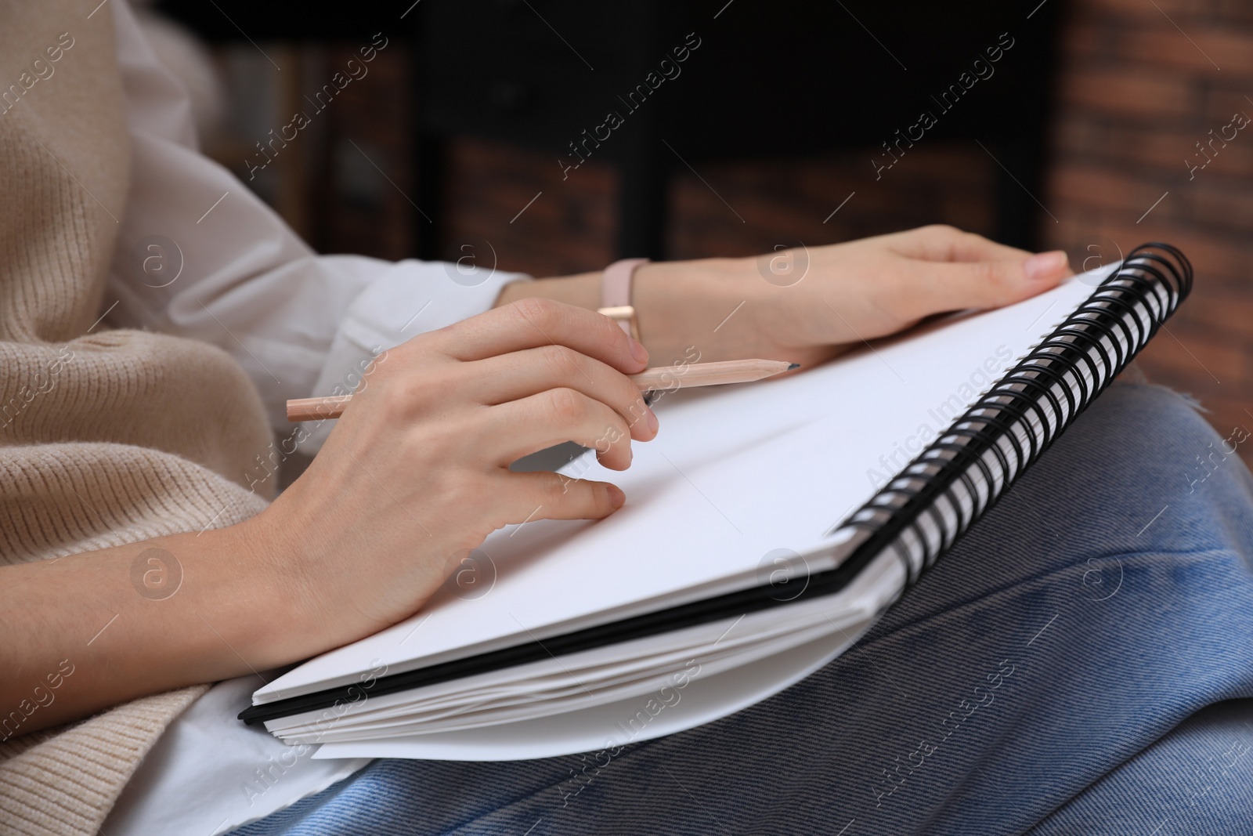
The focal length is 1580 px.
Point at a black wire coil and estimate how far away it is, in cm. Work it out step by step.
Pixel: (1021, 413)
Edge pixels: (851, 568), (1182, 255)
Apparent span = sqrt((1182 - 851)**2 + (568 - 255)**2) = 456 px
Actual span ~ 14.5 cm
Distance from the camera = focal length * actual span / apparent span = 1580 * 14.5 / 456 = 50.2 cm
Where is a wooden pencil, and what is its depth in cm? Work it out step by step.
Pixel: (640, 378)
Edge pixels: (287, 409), (799, 363)
Apparent span = sqrt((799 - 287)**2 + (409 - 363)**2) = 514 px
Actual span ~ 17.7 cm
Distance from the camera = focal length * actual span / apparent span = 1580 * 17.7 / 514 = 54.4 cm
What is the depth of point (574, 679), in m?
0.46
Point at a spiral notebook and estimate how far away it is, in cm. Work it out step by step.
Pixel: (728, 538)
Edge pixels: (315, 756), (1187, 290)
Apparent span = sqrt((1187 - 315)**2 + (756 - 290)**2) = 989 px
Actual span ~ 30.2 cm
Distance from the camera = focal length * actual span / apparent span = 1580 * 30.2 / 989 = 48.2 cm
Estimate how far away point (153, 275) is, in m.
0.76
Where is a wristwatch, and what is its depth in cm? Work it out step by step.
Pixel: (620, 294)
Edge pixels: (619, 261), (623, 330)
Apparent span = sqrt((623 - 619)**2 + (330 - 261)**2) = 69 px
Actual span ~ 3.1 cm
Distance from the camera = focal length * actual span / apparent span = 1580 * 3.1 / 69 = 71.0 cm
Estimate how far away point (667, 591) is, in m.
0.44
